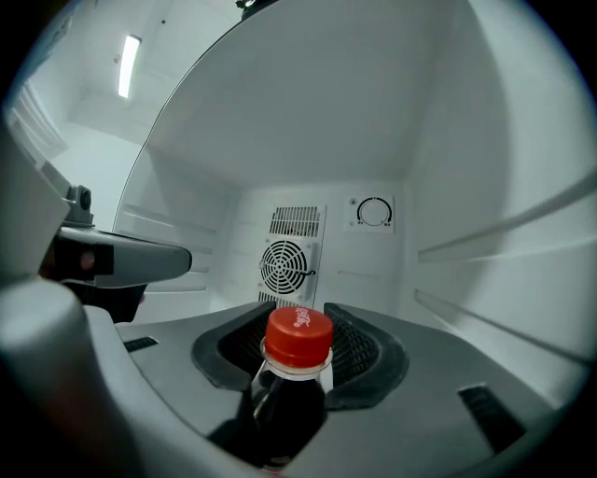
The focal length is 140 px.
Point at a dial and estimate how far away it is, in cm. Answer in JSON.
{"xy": [375, 213], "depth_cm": 18.4}
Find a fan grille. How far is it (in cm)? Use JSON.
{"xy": [288, 266], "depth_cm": 21.8}
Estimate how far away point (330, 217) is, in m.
0.212
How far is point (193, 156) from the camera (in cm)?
17.6
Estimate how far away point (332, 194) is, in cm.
21.7
